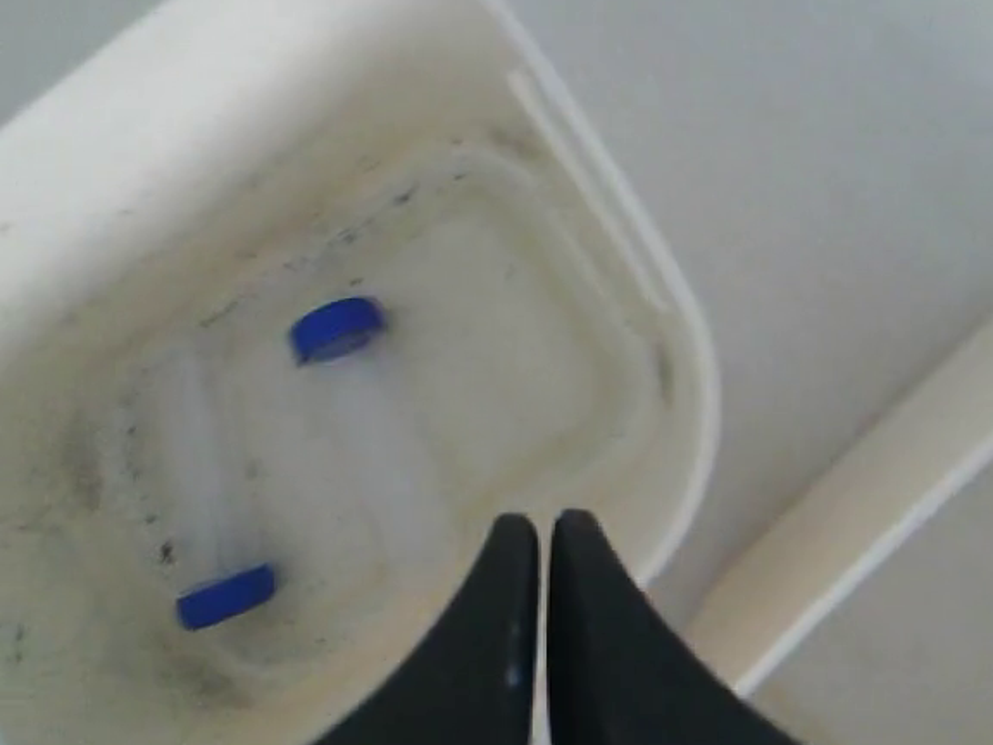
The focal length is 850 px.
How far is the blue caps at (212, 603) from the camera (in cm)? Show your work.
Physical span ≈ 4.2 cm
Edges: (177, 618), (275, 579)
Apparent span = √((275 − 177)² + (618 − 579)²) = 105 px
Depth = focal length × physical span ÷ apparent span = 850 × 4.2 ÷ 105 = 34.0 cm
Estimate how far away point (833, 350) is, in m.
0.315
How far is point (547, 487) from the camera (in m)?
0.334
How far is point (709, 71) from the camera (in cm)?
32.2
